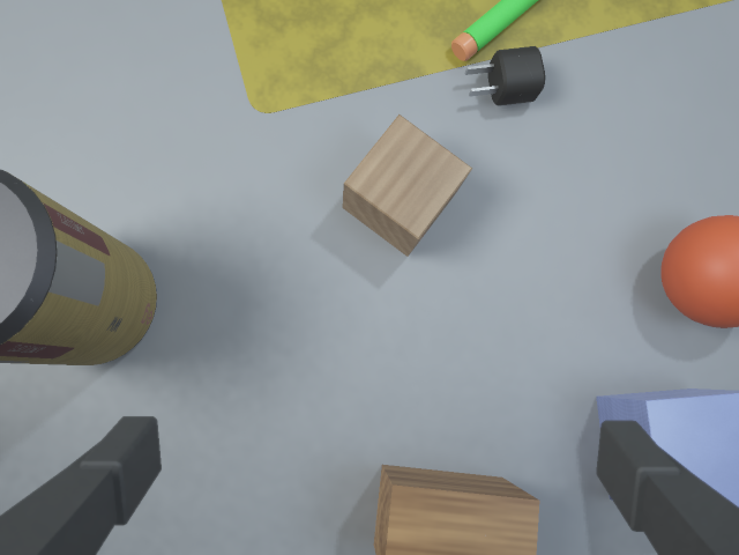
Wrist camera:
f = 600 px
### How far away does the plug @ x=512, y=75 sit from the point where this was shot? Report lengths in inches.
12.5 inches

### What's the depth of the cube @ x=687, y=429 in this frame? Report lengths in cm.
26.7 centimetres

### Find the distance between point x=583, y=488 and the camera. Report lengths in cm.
31.1 centimetres

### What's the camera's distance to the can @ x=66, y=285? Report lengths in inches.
8.2 inches

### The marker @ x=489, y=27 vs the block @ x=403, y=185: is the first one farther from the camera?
yes

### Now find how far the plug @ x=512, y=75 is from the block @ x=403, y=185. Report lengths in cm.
9.1 centimetres

